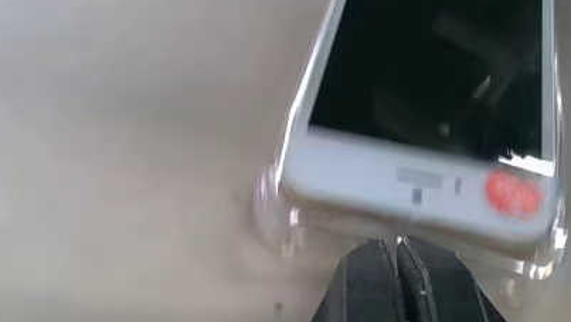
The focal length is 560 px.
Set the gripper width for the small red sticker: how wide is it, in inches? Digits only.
0.4

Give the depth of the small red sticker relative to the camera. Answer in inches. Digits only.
4.2

